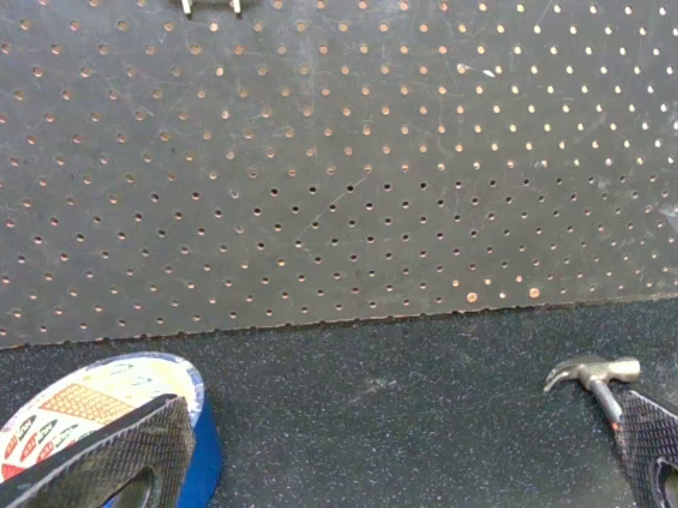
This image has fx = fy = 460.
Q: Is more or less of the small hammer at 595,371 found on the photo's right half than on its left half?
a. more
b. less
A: a.
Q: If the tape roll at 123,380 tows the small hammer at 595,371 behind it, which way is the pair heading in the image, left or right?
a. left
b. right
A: a.
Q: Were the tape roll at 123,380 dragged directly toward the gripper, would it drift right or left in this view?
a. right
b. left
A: a.
